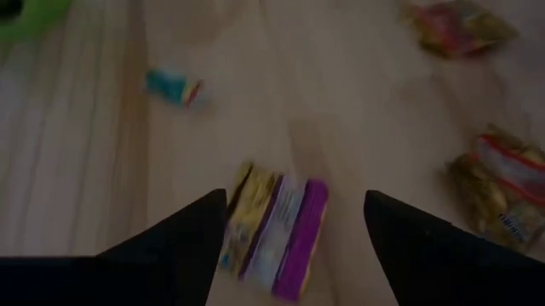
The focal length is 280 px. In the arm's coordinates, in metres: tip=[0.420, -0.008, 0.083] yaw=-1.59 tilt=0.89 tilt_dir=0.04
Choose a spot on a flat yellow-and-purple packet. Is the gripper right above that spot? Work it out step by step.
Flat yellow-and-purple packet: at (276, 234)
Where the gripper would land: (299, 247)
Gap right in the image ≈ -0.015 m
Gap up in the image ≈ 0.010 m
Image right, in the arm's axes = (cos(yaw), sin(yaw)) = (cos(-1.59), sin(-1.59)) = (-0.019, -1.000)
Image up, in the arm's axes = (-sin(yaw), cos(yaw)) = (1.000, -0.019)
Move = gap right · image right + gap up · image up = -0.015 · (-0.019, -1.000) + 0.010 · (1.000, -0.019) = (0.010, 0.015) m
New position = tip + move = (0.420, -0.008) + (0.010, 0.015) = (0.430, 0.007) m
Length of the move = √(0.010² + 0.015²) = 0.018 m
Lined up (within 0.02 m)? 0.018 < 0.02, so yes
